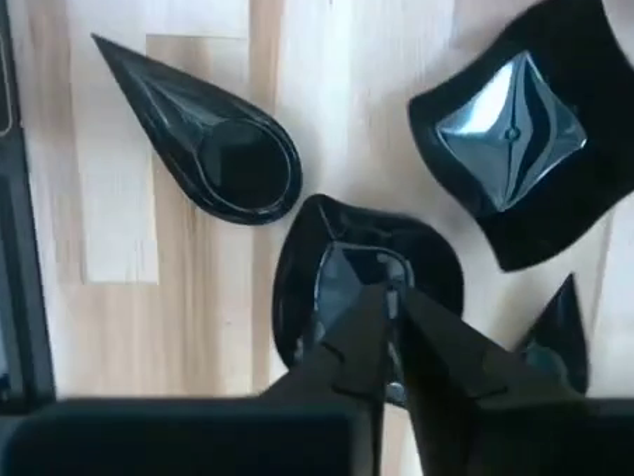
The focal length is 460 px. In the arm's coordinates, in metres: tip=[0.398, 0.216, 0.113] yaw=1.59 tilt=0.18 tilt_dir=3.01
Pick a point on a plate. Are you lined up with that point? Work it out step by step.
Plate: pixel (369, 271)
Spot straight below the gripper: (370, 236)
Gap right in the picture ≈ 0.000 m
Gap up in the picture ≈ -0.014 m
Picture right, in the arm's axes = (cos(yaw), sin(yaw)) = (cos(1.59), sin(1.59)) = (-0.019, 1.000)
Picture up, in the arm's axes = (-sin(yaw), cos(yaw)) = (-1.000, -0.019)
Move = gap right × picture right + gap up × picture up = 0.000 × (-0.019, 1.000) + (-0.014) × (-1.000, -0.019) = (0.014, 0.000) m
Goal = tip + move = (0.398, 0.216) + (0.014, 0.000) = (0.412, 0.216) m
Distance to move = √(0.014² + 0.000²) = 0.014 m
Lined up (within 0.02 m)? 0.014 < 0.02, so yes
